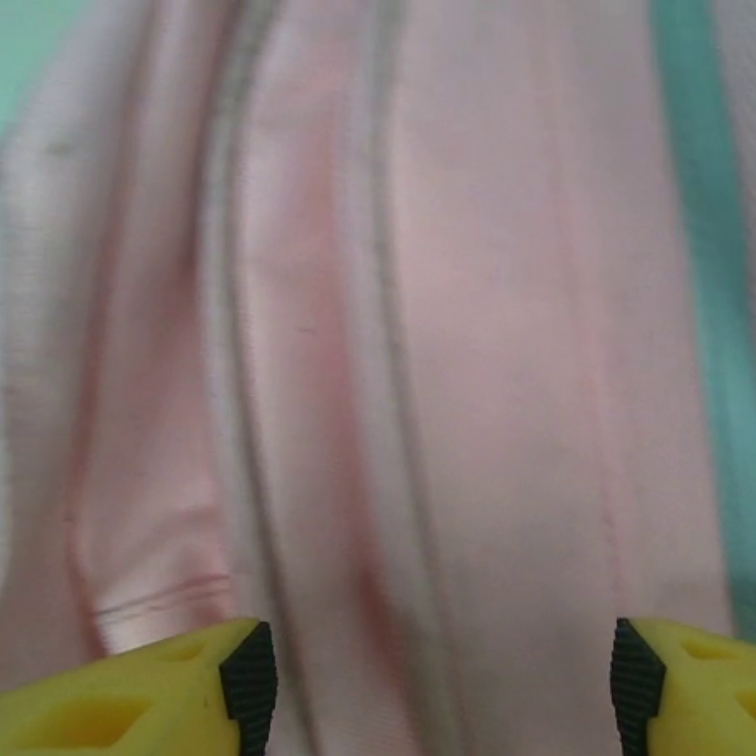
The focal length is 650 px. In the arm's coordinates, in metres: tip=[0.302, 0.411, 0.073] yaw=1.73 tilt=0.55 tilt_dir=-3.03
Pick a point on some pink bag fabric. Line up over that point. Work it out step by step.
Pink bag fabric: pixel (392, 173)
Where the gripper would land: (443, 632)
Error right in the picture ≈ -0.008 m
Error up in the picture ≈ 0.071 m
Picture right, in the arm's axes = (cos(yaw), sin(yaw)) = (cos(1.73), sin(1.73)) = (-0.159, 0.987)
Picture up, in the arm's axes = (-sin(yaw), cos(yaw)) = (-0.987, -0.159)
Move = error right · picture right + error up · picture up = -0.008 · (-0.159, 0.987) + 0.071 · (-0.987, -0.159) = (-0.069, -0.019) m
Target = tip + move = (0.302, 0.411) + (-0.069, -0.019) = (0.233, 0.392) m
Length of the move = √((-0.069)² + (-0.019)²) = 0.072 m
Lined up to begin with (within 0.02 m)? 0.072 ≥ 0.02, so no
